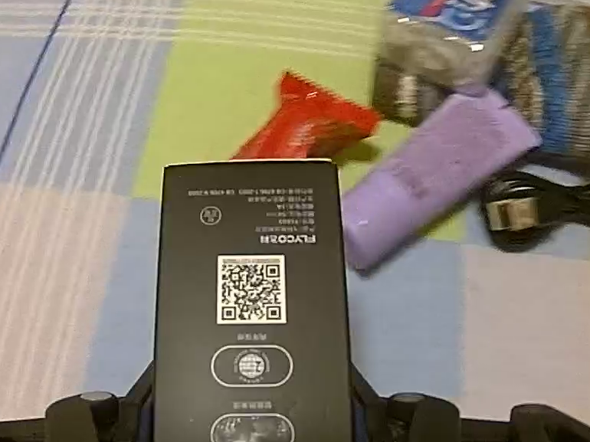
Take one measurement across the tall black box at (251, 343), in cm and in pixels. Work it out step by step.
Actual size ≈ 4.2 cm
Edges: (155, 343), (349, 343)
Apparent size = 349 - 155 = 194 px
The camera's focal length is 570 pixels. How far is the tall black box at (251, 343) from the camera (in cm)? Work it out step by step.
Depth = focal length * actual size / apparent size = 570 * 4.2 / 194 = 12.3 cm
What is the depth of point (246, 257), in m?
0.130
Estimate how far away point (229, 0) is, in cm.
30.1
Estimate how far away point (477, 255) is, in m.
0.237
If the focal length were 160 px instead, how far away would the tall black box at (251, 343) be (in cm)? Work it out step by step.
Depth = focal length * actual size / apparent size = 160 * 4.2 / 194 = 3.5 cm
